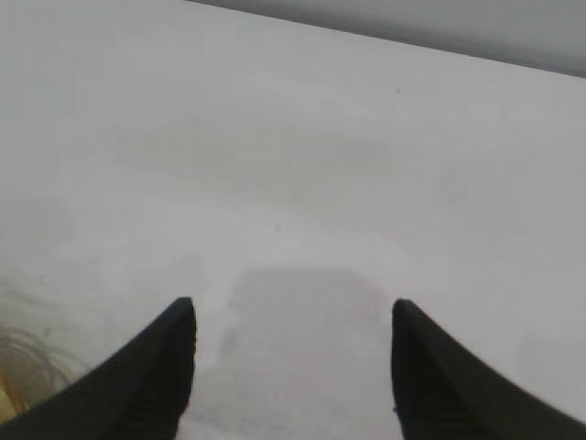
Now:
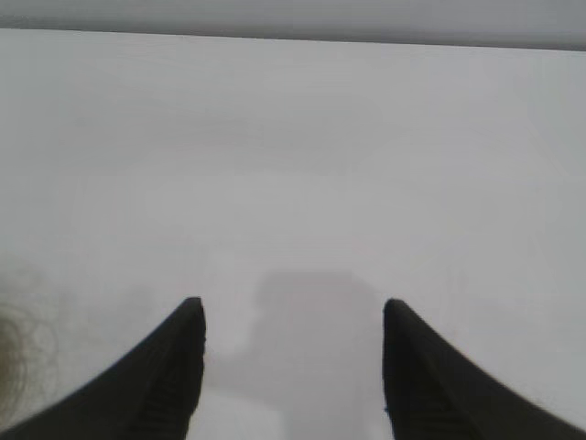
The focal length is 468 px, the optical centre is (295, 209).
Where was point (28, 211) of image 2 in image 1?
[87, 234]
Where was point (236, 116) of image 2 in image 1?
[367, 152]
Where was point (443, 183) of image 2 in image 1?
out of view
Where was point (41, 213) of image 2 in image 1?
[103, 239]
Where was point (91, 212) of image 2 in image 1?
[167, 249]
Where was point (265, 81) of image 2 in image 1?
[408, 110]
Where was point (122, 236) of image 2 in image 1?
[203, 289]
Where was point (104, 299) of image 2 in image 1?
hidden
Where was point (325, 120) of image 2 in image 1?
[485, 175]
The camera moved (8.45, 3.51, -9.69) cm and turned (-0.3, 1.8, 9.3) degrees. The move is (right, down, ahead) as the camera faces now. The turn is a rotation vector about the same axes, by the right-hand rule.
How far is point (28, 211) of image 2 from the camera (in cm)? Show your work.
In image 1: (87, 234)
Lens distortion: small
With the camera's turn undone = (87, 234) rotated by (0.3, -1.8, -9.3) degrees = (76, 267)
Parallax in y = 267 - 211 = 56 px
Pixels from centre = 267 - 209 = 58 px
Depth = (focal length * move down - pixels from centre * move ahead) / parallax = (468 * 3.51 - 58 * (-9.69)) / 56 = (1642.68 - (-562.02)) / 56 = 2204.7 / 56 = 39.4 cm
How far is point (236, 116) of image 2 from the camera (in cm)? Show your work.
In image 1: (367, 152)
Lens distortion: small
With the camera's turn undone = (367, 152) rotated by (0.3, -1.8, -9.3) degrees = (342, 140)
Parallax in x = 342 - 236 = 106 px
Pixels from centre = 342 - 295 = 47 px
Depth = (focal length * move right - pixels from centre * move ahead) / parallax = (468 * 8.45 - 47 * (-9.69)) / 106 = (3954.6 - (-455.43)) / 106 = 4410.03 / 106 = 41.6 cm
